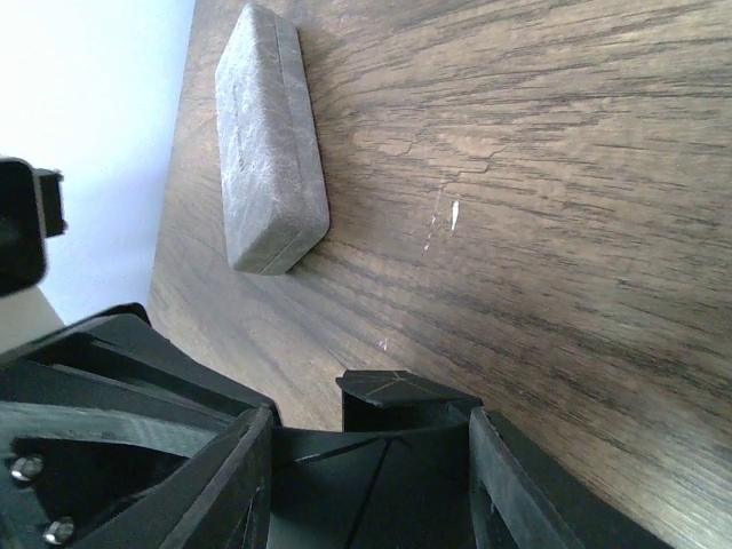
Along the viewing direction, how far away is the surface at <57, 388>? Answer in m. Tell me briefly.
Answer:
Looks like 0.119 m.
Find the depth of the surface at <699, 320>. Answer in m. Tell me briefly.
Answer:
Roughly 0.102 m.
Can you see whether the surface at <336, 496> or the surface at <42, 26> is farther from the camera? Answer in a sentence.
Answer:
The surface at <42, 26>, it's more distant.
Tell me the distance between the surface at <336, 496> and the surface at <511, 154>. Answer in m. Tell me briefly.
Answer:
Just about 0.118 m.
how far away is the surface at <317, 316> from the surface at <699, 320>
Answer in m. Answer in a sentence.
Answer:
I'd say 0.172 m.
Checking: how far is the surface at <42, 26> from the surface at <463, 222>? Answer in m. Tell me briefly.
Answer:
About 0.597 m apart.
